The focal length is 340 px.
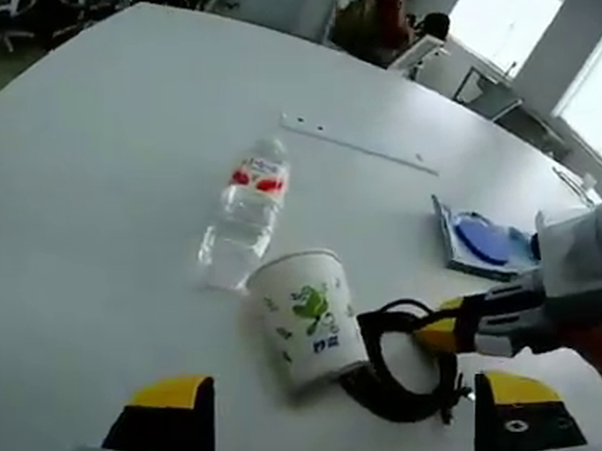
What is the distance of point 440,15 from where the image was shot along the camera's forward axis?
2.322 meters

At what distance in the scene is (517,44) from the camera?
8.659ft

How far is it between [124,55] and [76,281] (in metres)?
0.464

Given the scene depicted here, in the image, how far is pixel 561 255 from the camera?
0.575 ft

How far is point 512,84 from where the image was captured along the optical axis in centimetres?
263.3

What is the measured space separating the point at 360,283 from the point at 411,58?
1.807m

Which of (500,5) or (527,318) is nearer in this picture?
(527,318)

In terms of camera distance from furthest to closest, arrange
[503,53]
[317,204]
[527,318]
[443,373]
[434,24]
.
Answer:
[503,53] → [434,24] → [317,204] → [443,373] → [527,318]

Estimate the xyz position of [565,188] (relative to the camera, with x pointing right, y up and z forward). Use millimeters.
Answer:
(1055, 157, 1049)

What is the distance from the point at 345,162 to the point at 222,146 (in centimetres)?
17.7

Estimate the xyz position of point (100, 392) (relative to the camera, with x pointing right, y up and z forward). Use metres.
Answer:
(-0.134, -0.105, 0.171)

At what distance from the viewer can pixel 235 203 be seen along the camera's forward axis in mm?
275

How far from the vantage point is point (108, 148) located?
0.326 m

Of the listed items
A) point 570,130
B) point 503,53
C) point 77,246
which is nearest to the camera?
point 77,246

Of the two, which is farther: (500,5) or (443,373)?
(500,5)

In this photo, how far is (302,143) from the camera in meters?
0.471

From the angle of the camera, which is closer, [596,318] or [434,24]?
[596,318]

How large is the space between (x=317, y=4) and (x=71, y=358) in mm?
1730

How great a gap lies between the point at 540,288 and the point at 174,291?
0.977 ft

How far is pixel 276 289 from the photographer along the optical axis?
0.223 metres

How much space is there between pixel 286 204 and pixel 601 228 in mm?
296

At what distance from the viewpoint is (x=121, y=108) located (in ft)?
1.258

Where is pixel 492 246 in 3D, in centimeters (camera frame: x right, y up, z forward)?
(28.1, -3.1, 44.3)
